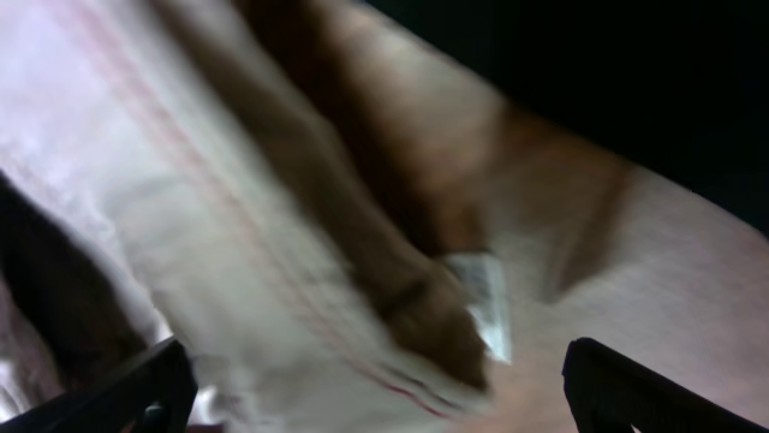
I'm aiming for the black garment seen at [601, 83]: left or right from here?
Answer:
Right.
wrist view, fingers at the black garment seen at [601, 83], up or down?
Answer:
Up.
How far into the scene is the black garment seen at [601, 83], counting from the camera? A rough figure will do.
Answer:
3 inches.
